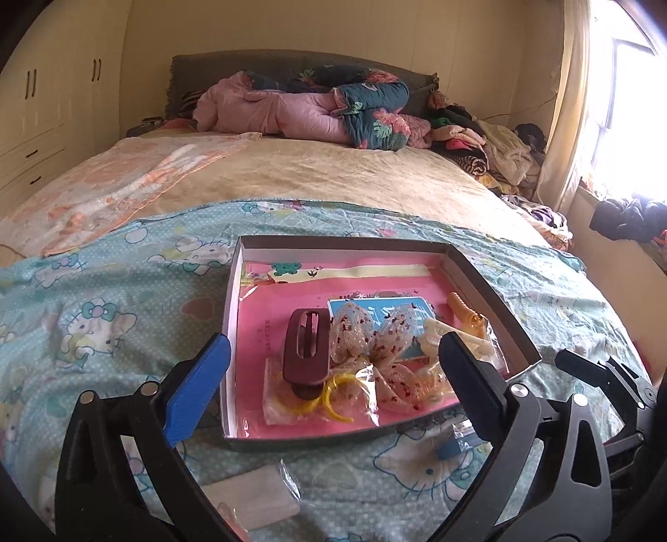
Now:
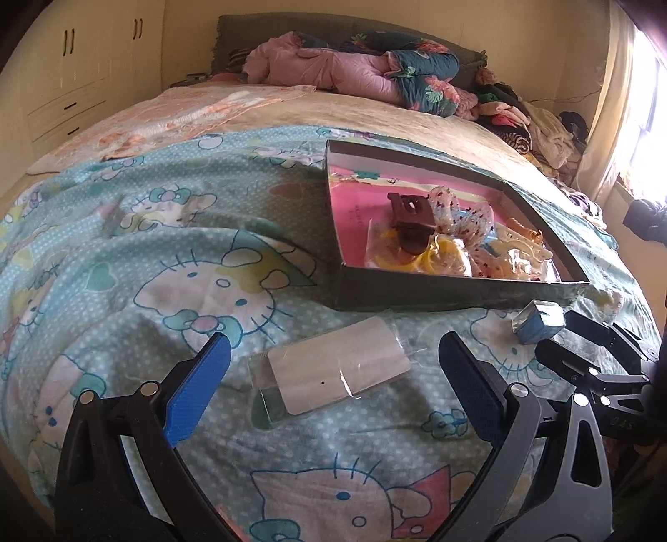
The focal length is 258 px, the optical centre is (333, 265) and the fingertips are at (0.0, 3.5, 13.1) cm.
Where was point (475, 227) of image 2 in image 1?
[392, 341]
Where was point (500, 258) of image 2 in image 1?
[423, 370]
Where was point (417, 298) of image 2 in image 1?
[313, 444]
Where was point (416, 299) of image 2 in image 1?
[312, 445]
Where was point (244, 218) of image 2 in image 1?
[154, 356]
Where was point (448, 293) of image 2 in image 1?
[343, 440]
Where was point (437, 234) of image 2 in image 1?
[338, 368]
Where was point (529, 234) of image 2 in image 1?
[469, 317]
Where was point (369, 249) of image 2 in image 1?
[266, 393]
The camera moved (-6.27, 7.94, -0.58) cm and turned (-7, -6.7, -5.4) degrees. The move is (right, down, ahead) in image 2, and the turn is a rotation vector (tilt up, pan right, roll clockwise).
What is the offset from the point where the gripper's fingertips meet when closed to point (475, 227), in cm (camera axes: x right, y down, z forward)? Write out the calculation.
In image 1: (392, 341)
Lens distortion: too large to triangulate
Depth by eye ~ 20.9 cm
Right of the camera ~ 13.1 cm
Down from the camera ~ -3.5 cm
From the fingertips = (right, down, depth) - fingertips = (13.1, -3.5, 20.9) - (0.0, 3.5, 13.1) = (13.1, -7.0, 7.8) cm
Between the fingers? no
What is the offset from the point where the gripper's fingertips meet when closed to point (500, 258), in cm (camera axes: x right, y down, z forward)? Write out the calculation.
In image 1: (423, 370)
Lens distortion: too large to triangulate
Depth by eye ~ 19.4 cm
Right of the camera ~ 14.9 cm
Down from the camera ~ -0.6 cm
From the fingertips = (right, down, depth) - fingertips = (14.9, -0.6, 19.4) - (0.0, 3.5, 13.1) = (14.9, -4.1, 6.3) cm
Between the fingers? no
